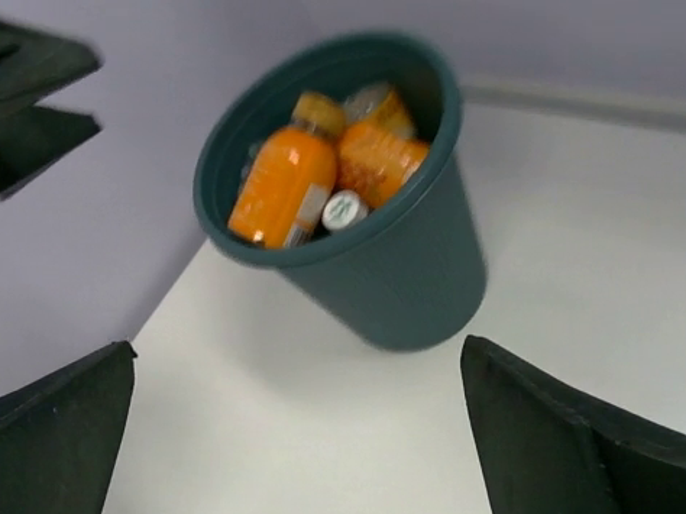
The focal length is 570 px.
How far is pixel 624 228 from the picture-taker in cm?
57.3

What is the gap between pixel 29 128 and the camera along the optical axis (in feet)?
1.13

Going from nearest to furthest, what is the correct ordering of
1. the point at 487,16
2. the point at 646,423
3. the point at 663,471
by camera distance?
the point at 663,471 < the point at 646,423 < the point at 487,16

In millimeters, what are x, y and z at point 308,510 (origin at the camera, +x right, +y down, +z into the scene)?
(-33, 247, 546)

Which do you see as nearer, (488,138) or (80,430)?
(80,430)

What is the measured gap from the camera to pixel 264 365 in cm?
66.2

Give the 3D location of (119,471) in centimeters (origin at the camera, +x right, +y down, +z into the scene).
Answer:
(-27.1, 25.9, 66.8)

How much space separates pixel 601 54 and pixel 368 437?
0.47 metres

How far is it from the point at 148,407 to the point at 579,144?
1.964ft

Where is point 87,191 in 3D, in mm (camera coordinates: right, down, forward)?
(-317, -81, 697)

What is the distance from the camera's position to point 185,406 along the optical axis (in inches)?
26.68

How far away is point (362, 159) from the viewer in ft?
1.43

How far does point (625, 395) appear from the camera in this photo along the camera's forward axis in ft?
1.60

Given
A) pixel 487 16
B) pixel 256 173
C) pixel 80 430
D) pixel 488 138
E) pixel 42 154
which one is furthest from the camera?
pixel 488 138

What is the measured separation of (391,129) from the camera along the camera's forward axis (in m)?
0.47

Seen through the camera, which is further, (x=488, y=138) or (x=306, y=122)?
(x=488, y=138)

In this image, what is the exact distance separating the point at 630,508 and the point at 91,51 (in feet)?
0.96

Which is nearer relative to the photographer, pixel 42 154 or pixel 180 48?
pixel 42 154

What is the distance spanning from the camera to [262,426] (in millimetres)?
619

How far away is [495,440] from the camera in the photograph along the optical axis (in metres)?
0.12

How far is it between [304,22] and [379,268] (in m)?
0.56

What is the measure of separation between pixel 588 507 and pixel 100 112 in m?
0.71

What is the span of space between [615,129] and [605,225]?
125mm
